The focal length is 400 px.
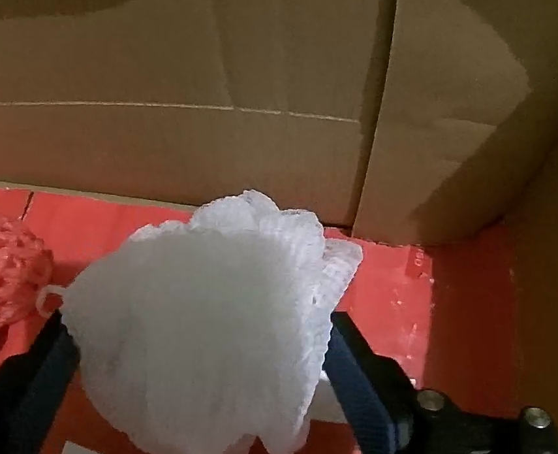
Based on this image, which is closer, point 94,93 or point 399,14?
point 399,14

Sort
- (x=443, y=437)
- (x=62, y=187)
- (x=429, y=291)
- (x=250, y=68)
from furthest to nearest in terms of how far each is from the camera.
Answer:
1. (x=62, y=187)
2. (x=429, y=291)
3. (x=250, y=68)
4. (x=443, y=437)

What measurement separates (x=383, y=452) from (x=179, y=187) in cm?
14.0

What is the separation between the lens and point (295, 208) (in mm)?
176

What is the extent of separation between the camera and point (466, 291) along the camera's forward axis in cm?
16.3

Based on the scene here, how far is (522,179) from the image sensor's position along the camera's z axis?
0.132 metres

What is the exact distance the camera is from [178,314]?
0.108 m

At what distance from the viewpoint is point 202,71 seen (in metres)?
0.118

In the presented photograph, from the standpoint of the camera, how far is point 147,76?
12.2 cm

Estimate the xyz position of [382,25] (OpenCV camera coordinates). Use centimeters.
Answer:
(3.0, -5.2, 9.5)

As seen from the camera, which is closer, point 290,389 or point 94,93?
point 290,389

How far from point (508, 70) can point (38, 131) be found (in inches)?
7.27

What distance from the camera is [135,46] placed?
4.38 inches

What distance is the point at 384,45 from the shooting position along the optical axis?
0.101 metres

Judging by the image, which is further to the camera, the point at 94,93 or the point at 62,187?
the point at 62,187

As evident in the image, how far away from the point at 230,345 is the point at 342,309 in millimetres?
75

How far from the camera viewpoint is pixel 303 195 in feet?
0.547

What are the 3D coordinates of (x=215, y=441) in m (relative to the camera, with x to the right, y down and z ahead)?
(-0.015, 0.062, 0.103)

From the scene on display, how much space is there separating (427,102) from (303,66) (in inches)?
1.56

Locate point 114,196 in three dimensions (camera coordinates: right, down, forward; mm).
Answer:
(-84, -16, 195)

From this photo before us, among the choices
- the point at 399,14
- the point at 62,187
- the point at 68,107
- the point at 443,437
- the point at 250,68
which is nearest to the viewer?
the point at 443,437

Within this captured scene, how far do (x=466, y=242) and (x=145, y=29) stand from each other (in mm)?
156
